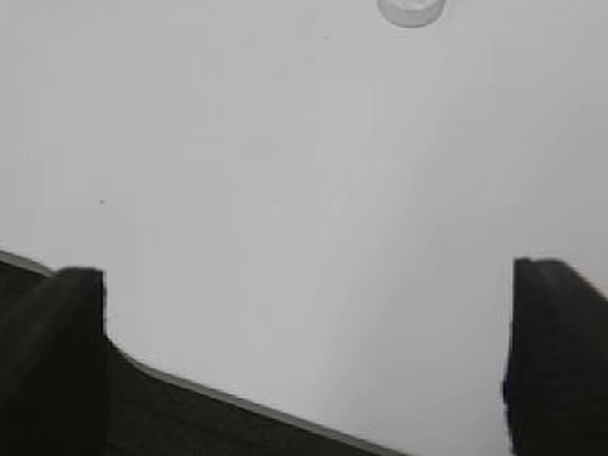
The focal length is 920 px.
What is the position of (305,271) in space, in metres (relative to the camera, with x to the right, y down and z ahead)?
(0.001, 0.017, 0.352)

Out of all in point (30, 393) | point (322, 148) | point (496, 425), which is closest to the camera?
point (30, 393)

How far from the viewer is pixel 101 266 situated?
357mm

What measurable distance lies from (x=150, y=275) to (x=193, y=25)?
116 millimetres

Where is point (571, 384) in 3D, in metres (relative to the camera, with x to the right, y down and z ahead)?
(0.028, 0.016, 0.099)

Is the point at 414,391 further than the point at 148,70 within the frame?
No

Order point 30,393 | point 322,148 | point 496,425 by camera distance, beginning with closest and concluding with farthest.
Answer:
point 30,393 < point 496,425 < point 322,148

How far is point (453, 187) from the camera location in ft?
1.191

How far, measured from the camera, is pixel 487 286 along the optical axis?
34.7 cm

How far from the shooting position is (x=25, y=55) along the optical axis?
39.5 cm

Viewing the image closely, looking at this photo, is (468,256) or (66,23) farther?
(66,23)

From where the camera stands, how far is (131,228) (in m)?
0.362

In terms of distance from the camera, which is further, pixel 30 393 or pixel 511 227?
pixel 511 227

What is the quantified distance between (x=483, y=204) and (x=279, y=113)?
92 millimetres

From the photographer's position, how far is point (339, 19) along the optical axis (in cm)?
39.6

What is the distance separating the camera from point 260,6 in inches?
15.75

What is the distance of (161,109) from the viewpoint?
382 millimetres

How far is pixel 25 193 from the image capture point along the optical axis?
14.54 inches

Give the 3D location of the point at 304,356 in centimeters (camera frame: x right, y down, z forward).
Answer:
(0.0, 4.6, 34.0)

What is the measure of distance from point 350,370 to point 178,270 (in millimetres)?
76

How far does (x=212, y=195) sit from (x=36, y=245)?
0.070 m

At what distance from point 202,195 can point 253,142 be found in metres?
0.030

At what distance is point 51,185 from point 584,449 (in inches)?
12.04
